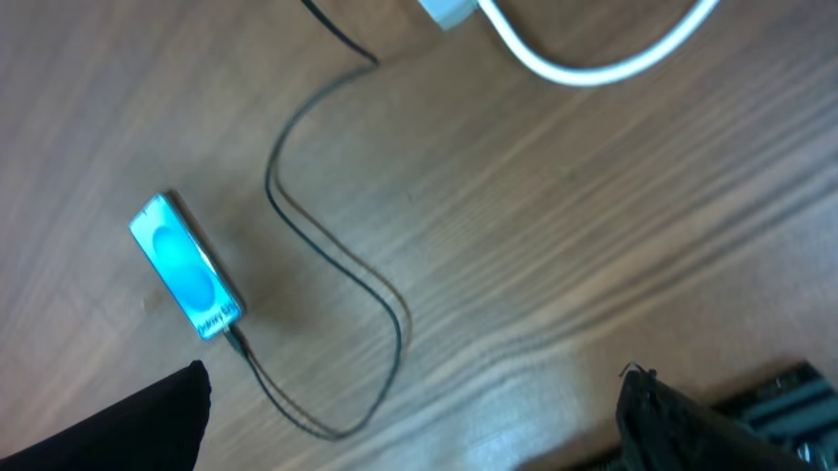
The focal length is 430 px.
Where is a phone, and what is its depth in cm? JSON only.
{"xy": [164, 228], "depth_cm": 41.8}
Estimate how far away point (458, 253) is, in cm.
33.3
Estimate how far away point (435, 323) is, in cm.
35.2
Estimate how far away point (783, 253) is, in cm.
26.3
